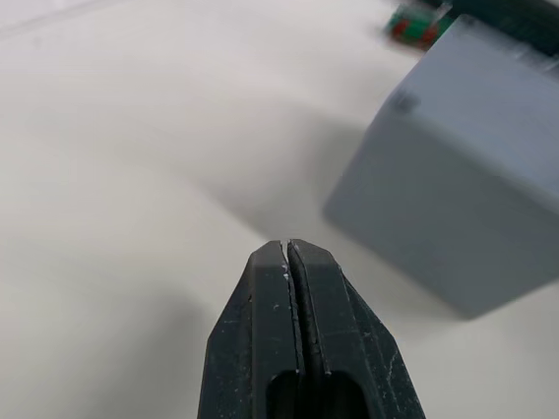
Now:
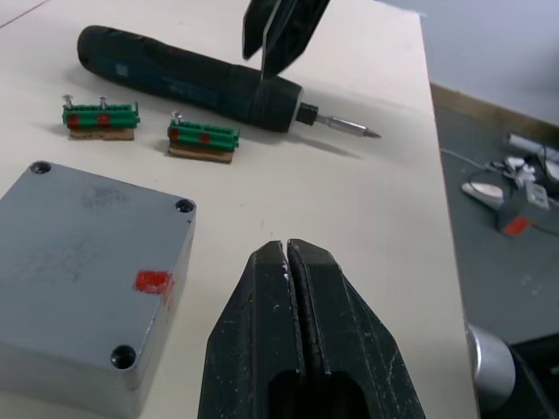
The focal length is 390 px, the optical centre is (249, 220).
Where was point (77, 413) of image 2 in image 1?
[405, 284]
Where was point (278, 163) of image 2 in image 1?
out of view
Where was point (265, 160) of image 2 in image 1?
out of view
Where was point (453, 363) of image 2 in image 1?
out of view
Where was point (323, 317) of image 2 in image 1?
on the gripper
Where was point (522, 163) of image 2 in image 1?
out of view
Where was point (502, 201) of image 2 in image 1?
out of view
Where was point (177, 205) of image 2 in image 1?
out of view
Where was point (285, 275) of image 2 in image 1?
on the gripper
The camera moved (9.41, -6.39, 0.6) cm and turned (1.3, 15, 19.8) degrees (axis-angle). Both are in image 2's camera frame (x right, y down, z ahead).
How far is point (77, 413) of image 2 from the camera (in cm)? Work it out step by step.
Same point in image 1: (405, 284)
Lens distortion: small
Without the rotation = (405, 284) rotated by (-1.3, -15, -19.8) degrees = (310, 252)
Disparity in x = 310 − 77 = 233 px
Pixels from centre = 310 − 249 = 61 px
Depth = (focal length × move right − pixels from centre × move ahead) ÷ disparity = (390 × 9.41 − 61 × 0.6) ÷ 233 = (3669.9 − 36.6) ÷ 233 = 3633.3 ÷ 233 = 15.6 cm
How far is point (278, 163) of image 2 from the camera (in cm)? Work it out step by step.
Same point in image 1: out of view, so can't triangulate
Depth ≈ 28.2 cm
